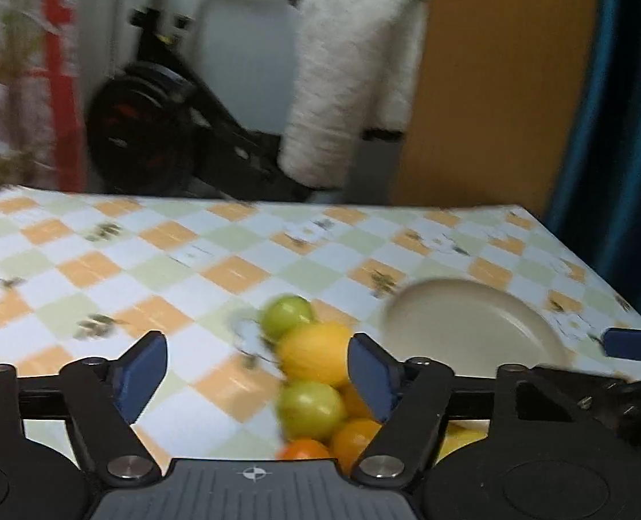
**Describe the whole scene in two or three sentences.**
A table with a checked covering holds a cluster of green, yellow and orange fruit next to an empty pale plate, with black and blue gripper jaws in the foreground. Behind the table are a black exercise bike, a hanging white padded garment and a brown panel. A dark blue-teal curtain hangs at the right.

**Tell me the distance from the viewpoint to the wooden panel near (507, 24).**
60.9 cm

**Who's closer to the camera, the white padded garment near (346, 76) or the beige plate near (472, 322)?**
The beige plate

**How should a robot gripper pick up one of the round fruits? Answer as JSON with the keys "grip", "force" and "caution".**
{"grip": "close the jaws on opposite sides of the fruit", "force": "gentle", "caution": "avoid bruising it or making the neighbouring fruit roll away"}

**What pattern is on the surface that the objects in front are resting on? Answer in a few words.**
Checked squares with a floral print

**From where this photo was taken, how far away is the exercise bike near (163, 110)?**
118.0 cm

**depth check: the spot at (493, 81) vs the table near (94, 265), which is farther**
The spot at (493, 81)

